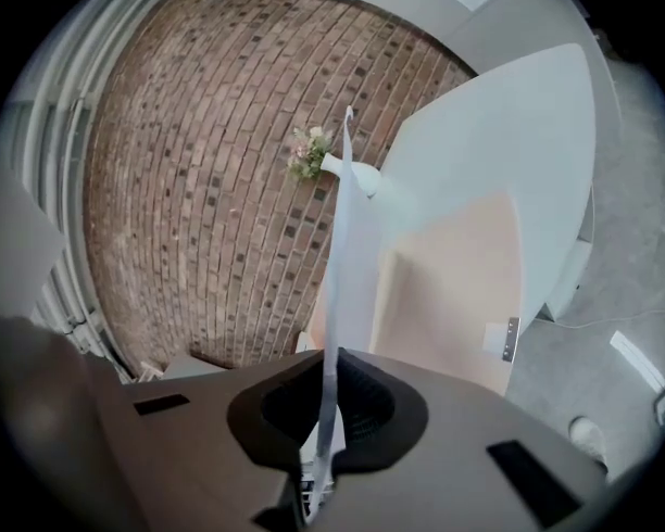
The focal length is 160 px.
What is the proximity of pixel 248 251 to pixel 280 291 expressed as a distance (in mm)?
258

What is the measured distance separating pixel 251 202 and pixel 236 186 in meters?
0.10

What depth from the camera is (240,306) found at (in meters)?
0.83

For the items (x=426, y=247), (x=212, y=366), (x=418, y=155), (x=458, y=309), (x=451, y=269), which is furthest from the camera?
(x=212, y=366)

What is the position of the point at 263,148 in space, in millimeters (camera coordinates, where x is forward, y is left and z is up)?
(561, 282, 482)

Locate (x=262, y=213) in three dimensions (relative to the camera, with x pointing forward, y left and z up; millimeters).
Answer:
(663, 303, 229)

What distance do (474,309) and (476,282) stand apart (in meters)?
0.04

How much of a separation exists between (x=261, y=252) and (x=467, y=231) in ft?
2.46

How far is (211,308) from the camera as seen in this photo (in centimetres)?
81.9

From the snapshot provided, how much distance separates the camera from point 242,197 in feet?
2.05

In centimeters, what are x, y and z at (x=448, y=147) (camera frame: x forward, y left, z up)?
(27.0, -25.3, 26.3)

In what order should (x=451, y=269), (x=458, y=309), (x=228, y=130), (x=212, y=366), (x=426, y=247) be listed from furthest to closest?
(x=212, y=366) > (x=228, y=130) > (x=426, y=247) > (x=451, y=269) > (x=458, y=309)

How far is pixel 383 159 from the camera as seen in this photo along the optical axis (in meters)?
0.62

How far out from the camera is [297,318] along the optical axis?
895 mm

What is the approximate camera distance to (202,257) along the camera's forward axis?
2.303 ft

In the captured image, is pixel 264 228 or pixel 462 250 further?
pixel 264 228

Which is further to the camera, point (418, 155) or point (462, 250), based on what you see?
point (418, 155)

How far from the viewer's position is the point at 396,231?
0.38m

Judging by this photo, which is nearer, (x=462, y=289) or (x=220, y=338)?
(x=462, y=289)

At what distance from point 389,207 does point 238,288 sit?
79.1 cm

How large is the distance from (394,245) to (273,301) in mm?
698

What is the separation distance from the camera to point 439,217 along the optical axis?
0.26 m

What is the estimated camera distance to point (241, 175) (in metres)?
0.59
